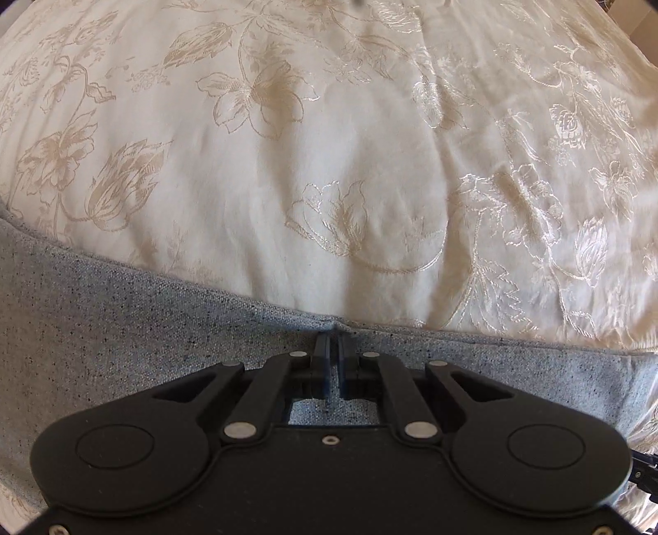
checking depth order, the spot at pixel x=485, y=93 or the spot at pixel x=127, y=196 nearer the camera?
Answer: the spot at pixel x=127, y=196
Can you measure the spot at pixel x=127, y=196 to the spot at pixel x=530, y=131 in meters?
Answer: around 0.288 m
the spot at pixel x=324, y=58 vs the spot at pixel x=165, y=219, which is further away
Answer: the spot at pixel x=324, y=58
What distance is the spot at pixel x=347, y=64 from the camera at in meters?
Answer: around 0.179 m
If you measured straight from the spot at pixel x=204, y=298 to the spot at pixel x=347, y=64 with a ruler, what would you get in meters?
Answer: around 0.177 m
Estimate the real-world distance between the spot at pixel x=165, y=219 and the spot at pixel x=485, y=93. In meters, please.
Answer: around 0.242 m
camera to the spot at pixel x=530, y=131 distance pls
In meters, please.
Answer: around 0.188 m
